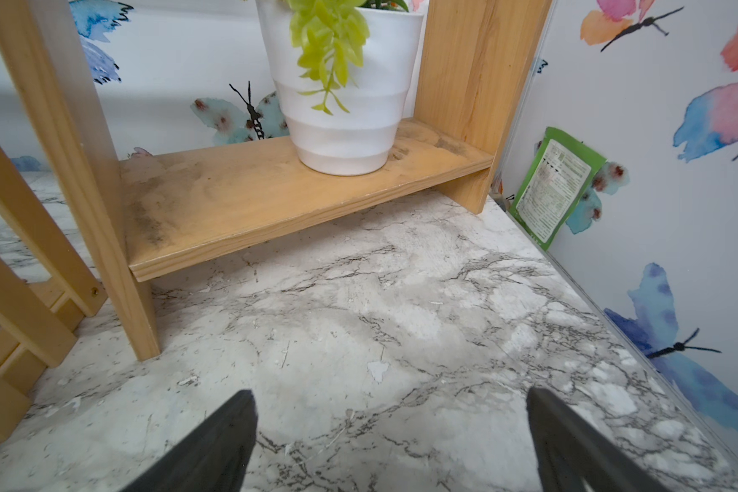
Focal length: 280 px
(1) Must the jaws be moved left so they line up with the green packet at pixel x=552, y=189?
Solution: no
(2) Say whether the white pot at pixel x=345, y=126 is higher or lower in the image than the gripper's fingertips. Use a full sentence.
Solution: In the image, the white pot at pixel x=345, y=126 appears higher than the gripper's fingertips.
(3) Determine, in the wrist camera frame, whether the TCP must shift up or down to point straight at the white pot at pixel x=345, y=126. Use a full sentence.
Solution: In the camera picture, the jaws need to travel toward the white pot at pixel x=345, y=126 by going up.
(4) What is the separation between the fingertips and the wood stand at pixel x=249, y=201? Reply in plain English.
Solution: Straight-line range from the fingertips to the wood stand at pixel x=249, y=201: 18.2 cm.
